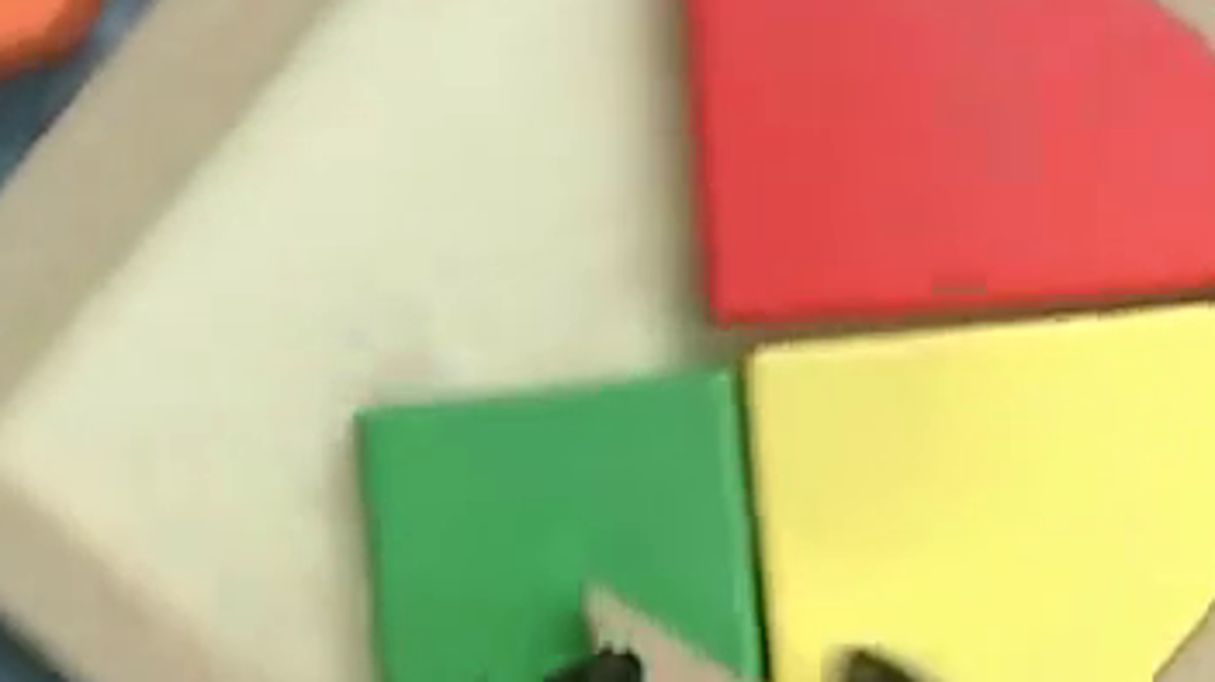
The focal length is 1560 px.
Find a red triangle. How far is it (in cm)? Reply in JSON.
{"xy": [953, 112], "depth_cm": 14.3}
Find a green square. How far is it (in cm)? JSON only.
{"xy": [514, 500], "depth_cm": 14.1}
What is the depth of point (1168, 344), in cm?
14.4
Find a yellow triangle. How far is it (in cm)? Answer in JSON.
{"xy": [1005, 507], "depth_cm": 14.4}
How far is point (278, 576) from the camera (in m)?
0.147
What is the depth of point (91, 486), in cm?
14.6
